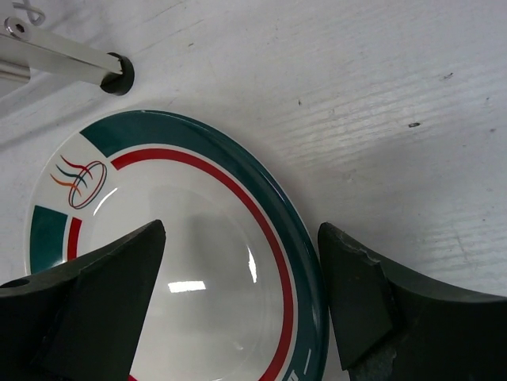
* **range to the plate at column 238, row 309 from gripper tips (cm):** 5
